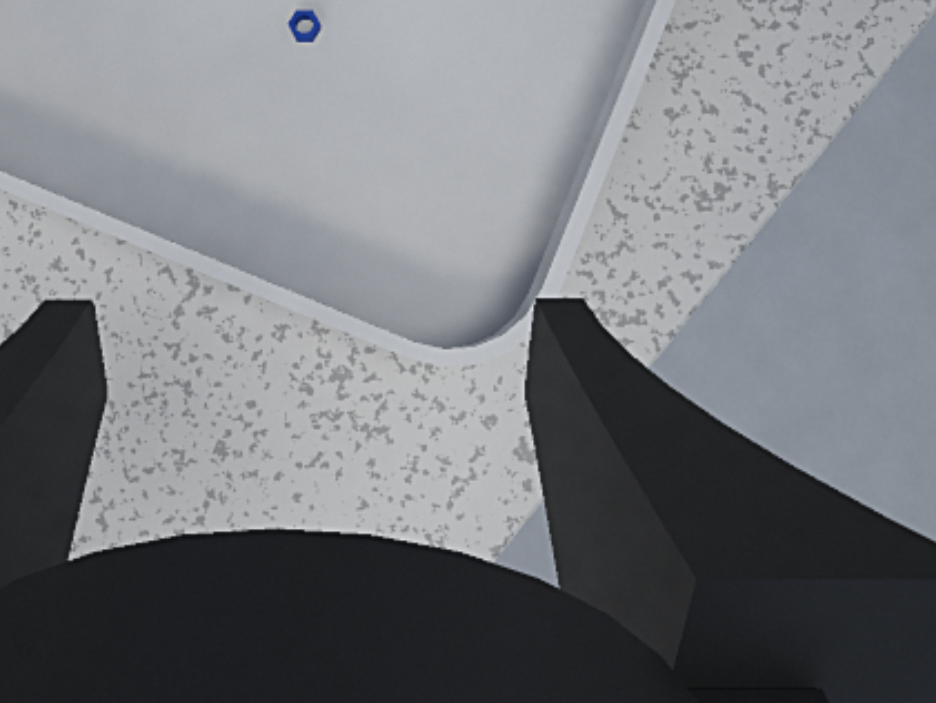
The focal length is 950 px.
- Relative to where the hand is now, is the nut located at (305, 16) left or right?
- It's left for the nut located at (305, 16).
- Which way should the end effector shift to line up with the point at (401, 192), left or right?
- It's right for the point at (401, 192).
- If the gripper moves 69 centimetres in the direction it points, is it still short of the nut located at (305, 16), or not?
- Nope
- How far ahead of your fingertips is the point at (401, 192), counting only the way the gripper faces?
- I'd say 10.4 inches.
